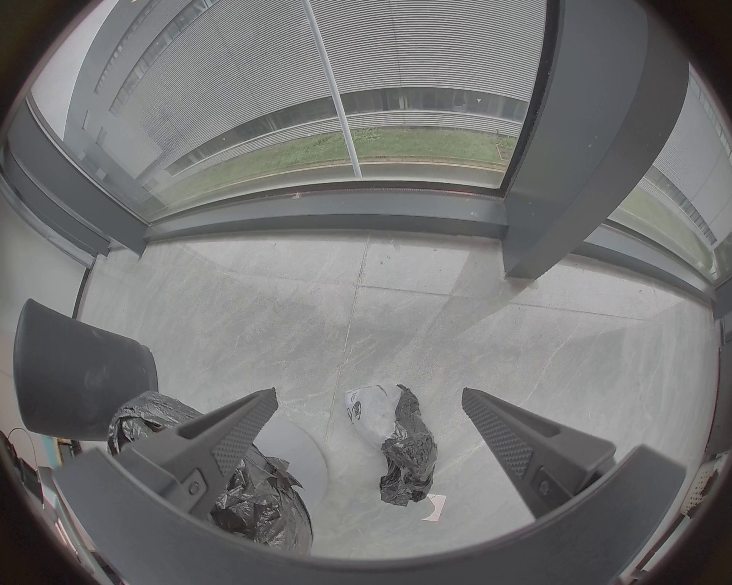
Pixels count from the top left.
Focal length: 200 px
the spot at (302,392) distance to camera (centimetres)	30.9
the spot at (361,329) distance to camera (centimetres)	33.0
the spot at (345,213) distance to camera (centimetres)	35.2
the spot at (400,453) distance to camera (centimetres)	18.9
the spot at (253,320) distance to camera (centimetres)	36.5
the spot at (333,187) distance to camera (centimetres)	37.9
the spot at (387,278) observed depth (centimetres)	35.0
